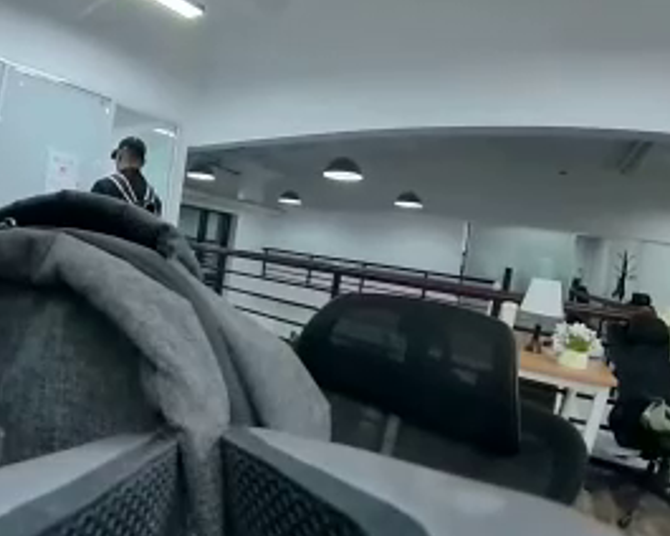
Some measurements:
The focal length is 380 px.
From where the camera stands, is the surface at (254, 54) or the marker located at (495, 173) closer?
I don't see a marker.
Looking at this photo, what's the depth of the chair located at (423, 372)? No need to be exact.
0.6 meters, roughly.
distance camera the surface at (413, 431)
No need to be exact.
The surface at (413, 431) sits about 0.6 meters away.
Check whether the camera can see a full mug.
no
